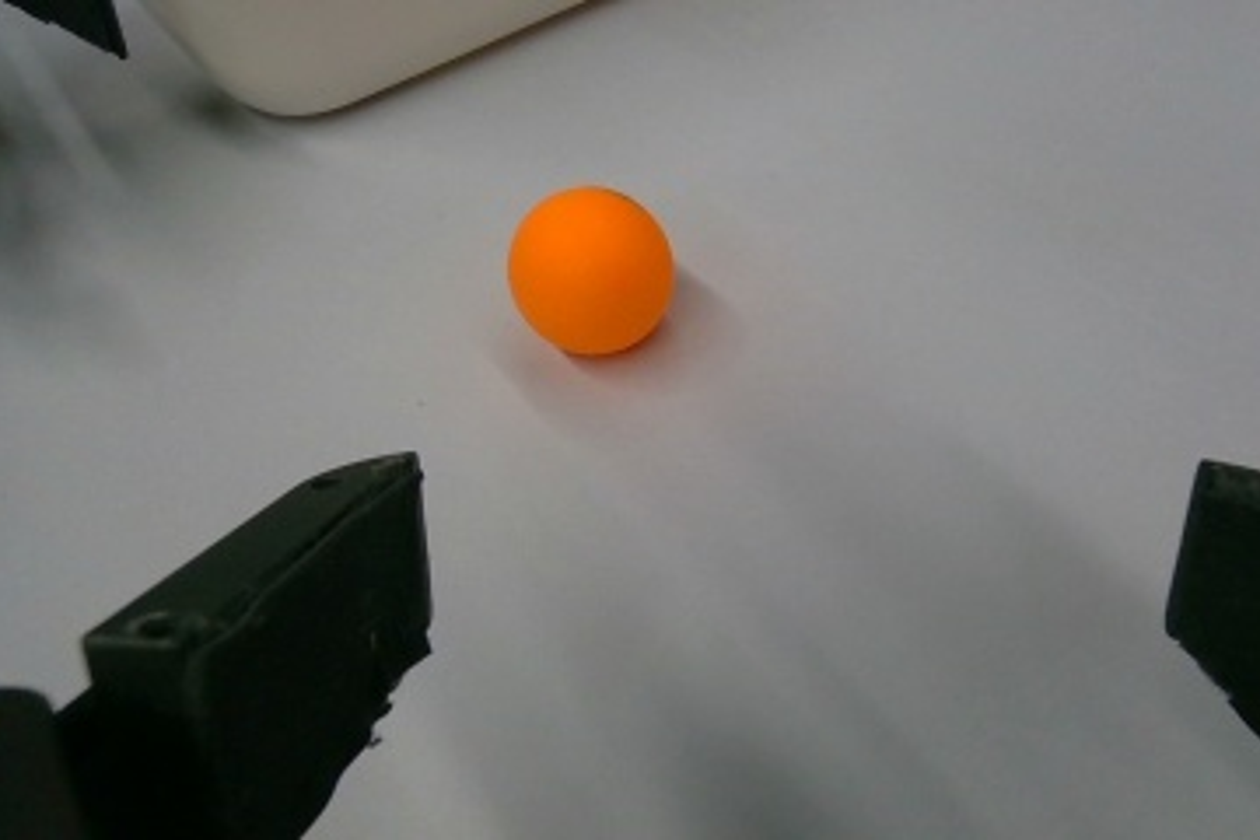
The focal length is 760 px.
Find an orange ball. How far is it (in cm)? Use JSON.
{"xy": [589, 250], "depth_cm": 17.2}
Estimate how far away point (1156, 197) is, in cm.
22.2
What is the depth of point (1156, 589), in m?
0.152
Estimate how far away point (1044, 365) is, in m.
0.188
